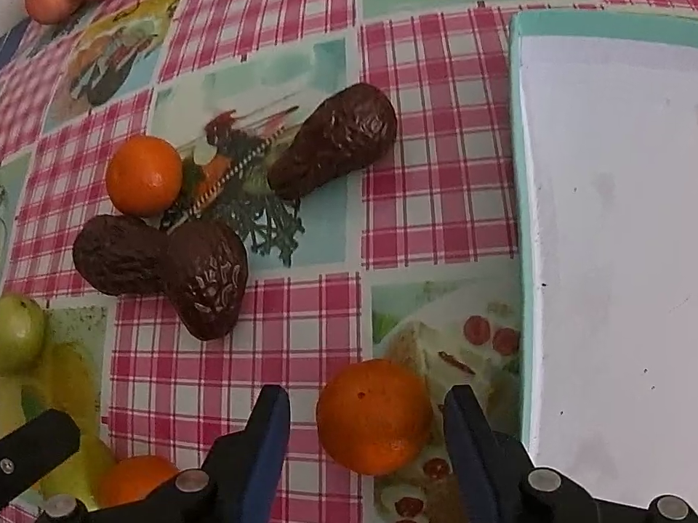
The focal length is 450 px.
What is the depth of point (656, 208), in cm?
13.6
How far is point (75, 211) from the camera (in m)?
0.220
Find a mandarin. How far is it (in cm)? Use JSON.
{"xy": [374, 416], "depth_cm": 12.1}
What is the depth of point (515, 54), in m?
0.136
